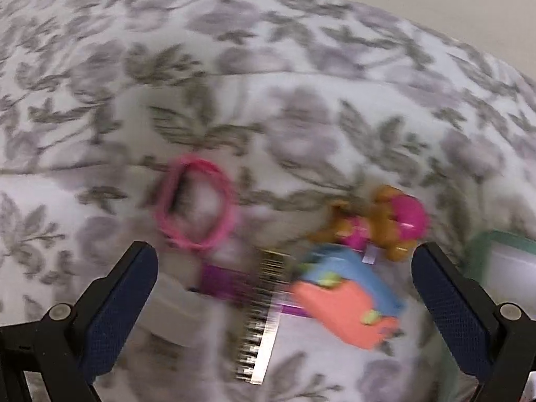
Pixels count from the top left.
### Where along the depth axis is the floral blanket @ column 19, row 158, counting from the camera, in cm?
Looks like 21.7 centimetres.

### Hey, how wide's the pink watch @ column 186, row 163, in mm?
53 millimetres, roughly.

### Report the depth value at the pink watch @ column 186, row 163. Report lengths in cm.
Roughly 20.8 centimetres from the viewpoint.

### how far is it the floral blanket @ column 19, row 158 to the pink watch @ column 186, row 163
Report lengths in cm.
Close to 17.5 centimetres.

